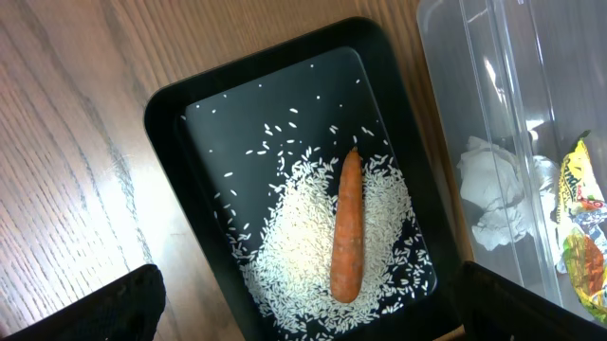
Question: Along its longest axis, how long is the carrot seen at [348, 238]?
1) 80 mm 2) 128 mm
Answer: 2)

Question: Is the carrot seen at [348, 238] small enough across to fit a 10 mm opening?
1) No 2) Yes
Answer: 1)

Question: Give the depth of the carrot seen at [348, 238] relative to the camera.
1) 487 mm 2) 256 mm 3) 929 mm
Answer: 2)

Question: What's the distance to the shallow black rectangular tray seen at [351, 44] from the camera position?
1) 975 mm 2) 501 mm 3) 132 mm 4) 257 mm
Answer: 4)

